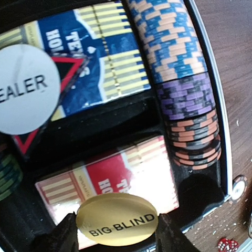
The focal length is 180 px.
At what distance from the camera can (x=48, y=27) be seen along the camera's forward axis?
0.289 feet

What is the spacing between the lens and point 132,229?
0.09 metres

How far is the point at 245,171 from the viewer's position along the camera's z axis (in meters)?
0.19

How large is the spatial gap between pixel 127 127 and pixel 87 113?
0.03 m

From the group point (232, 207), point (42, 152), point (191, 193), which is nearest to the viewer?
point (42, 152)

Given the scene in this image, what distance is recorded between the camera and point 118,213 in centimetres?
8.4

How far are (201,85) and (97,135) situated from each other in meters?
0.08

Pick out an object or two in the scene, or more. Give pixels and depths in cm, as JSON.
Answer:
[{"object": "red card box", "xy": [115, 170], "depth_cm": 11.1}, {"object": "gold BIG BLIND button", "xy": [117, 219], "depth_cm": 8.6}, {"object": "white DEALER button", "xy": [18, 89], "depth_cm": 7.6}]

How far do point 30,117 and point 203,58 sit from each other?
0.11m

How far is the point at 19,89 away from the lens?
0.08 m

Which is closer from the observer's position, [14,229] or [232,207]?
[14,229]

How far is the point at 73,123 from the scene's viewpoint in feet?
0.38

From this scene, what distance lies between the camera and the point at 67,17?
9.0 centimetres

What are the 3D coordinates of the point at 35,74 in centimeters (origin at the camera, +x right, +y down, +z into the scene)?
(-4.4, -2.6, 7.7)

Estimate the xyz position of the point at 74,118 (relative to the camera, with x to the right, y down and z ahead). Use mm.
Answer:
(-33, -5, 111)

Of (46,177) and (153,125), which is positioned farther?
(153,125)

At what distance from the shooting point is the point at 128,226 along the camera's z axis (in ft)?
0.29
